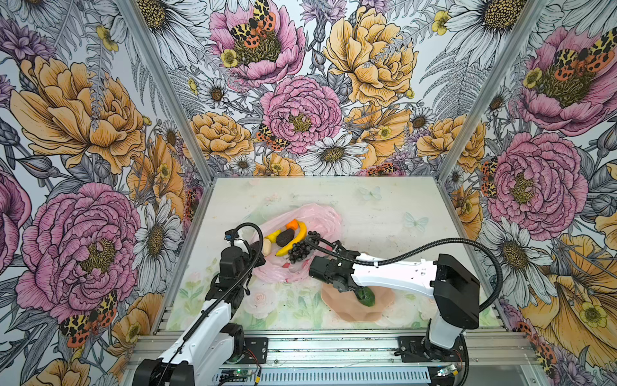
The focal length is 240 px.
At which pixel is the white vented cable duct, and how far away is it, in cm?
(265, 375), 71.8 cm
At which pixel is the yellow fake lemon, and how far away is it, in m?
(272, 237), 0.957 m
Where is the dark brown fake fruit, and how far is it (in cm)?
(283, 237), 95.6 cm
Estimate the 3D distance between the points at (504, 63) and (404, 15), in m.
0.390
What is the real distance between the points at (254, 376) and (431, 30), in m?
1.209
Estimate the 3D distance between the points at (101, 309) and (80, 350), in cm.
9.1
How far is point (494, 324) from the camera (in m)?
0.811
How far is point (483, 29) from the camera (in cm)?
79.1
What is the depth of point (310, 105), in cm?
98.5
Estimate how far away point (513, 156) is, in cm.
83.2
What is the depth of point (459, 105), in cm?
98.9
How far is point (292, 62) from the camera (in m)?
0.865
